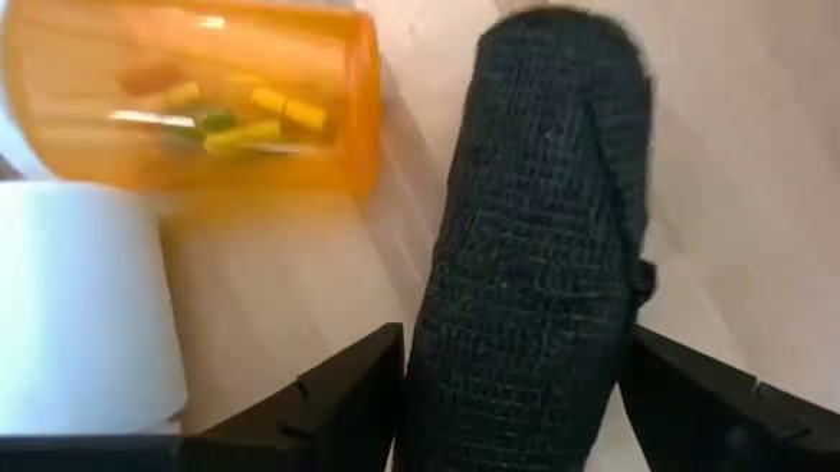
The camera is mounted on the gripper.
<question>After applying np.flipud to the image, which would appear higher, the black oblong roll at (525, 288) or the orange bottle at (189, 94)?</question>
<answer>The black oblong roll.</answer>
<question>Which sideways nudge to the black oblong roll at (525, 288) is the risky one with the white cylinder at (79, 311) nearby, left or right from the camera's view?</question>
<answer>Left.</answer>
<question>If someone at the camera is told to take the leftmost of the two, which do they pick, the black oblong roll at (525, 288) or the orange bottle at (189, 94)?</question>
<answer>The orange bottle.</answer>
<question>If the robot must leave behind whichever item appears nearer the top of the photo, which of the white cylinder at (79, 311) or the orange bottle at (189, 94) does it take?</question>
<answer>The white cylinder.</answer>
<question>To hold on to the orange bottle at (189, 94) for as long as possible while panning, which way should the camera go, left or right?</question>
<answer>Left.</answer>
